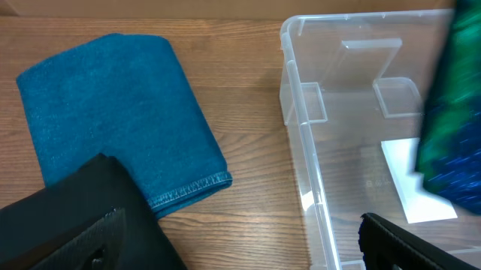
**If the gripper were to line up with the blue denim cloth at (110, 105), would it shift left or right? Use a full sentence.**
Relative to the end effector, the blue denim cloth at (110, 105) falls on the left.

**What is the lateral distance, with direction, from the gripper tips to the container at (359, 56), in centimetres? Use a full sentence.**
The side offset from the fingertips to the container at (359, 56) works out to 17.5 centimetres right.

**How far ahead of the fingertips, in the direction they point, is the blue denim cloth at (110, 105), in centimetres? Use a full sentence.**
The forward offset of the blue denim cloth at (110, 105) from the gripper's fingertips along the tool axis is 25.8 centimetres.

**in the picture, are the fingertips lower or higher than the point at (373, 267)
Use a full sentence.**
In the picture, the fingertips appear higher than the point at (373, 267).

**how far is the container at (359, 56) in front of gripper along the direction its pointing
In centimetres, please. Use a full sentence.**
Ignoring sideways offset, the container at (359, 56) is ahead of the fingertips along the tool axis by 30.5 centimetres.

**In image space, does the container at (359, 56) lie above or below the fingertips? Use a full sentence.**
In the photo, the container at (359, 56) is above the fingertips.

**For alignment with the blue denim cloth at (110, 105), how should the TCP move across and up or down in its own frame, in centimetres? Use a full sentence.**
To center the blue denim cloth at (110, 105) on the tool axis, the gripper moves 18.6 centimetres left and 4.1 centimetres down.

